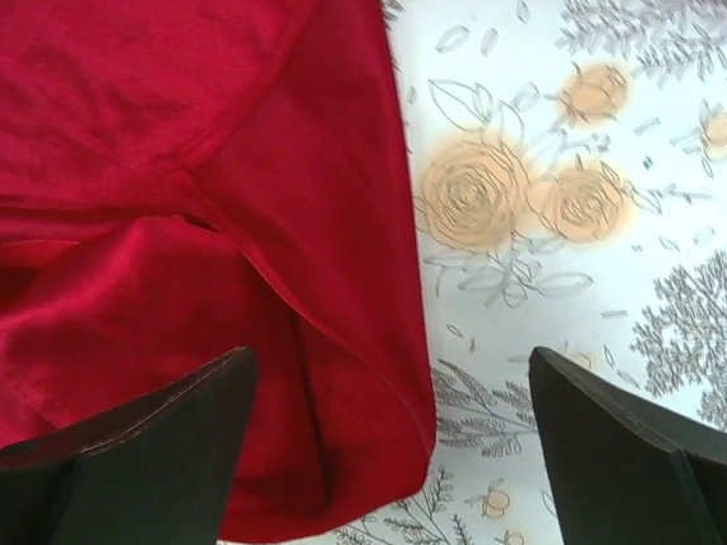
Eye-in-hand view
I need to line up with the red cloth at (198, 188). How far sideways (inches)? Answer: left: 3.2in
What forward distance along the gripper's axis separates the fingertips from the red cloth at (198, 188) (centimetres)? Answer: 8.6cm
